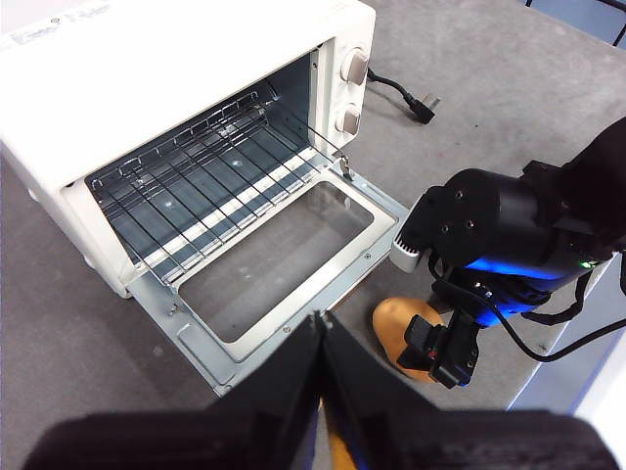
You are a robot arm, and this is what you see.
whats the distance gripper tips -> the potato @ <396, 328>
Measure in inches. 12.8 inches.
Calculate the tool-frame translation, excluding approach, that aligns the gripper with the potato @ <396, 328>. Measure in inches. 2.9 inches to the right; 6.5 inches down.
